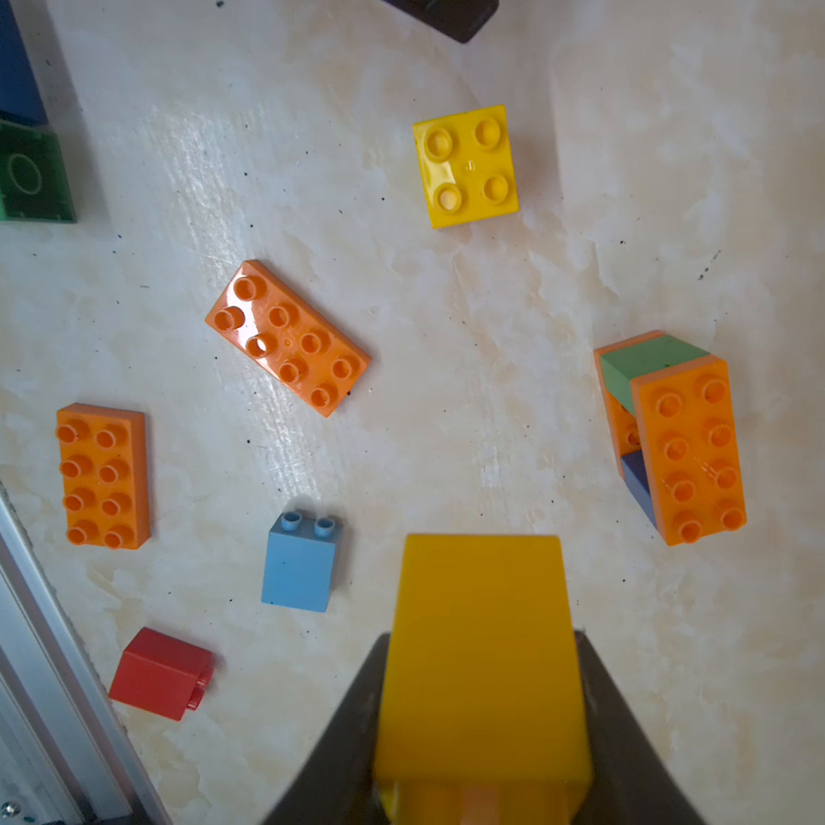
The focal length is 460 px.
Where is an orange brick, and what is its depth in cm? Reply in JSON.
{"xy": [103, 436], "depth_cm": 20.7}
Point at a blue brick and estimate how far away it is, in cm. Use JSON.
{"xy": [300, 542], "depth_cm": 22.1}
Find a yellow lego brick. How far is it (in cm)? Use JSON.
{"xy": [465, 156], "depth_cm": 15.2}
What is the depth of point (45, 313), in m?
0.201
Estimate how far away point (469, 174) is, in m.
0.154
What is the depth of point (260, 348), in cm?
19.9
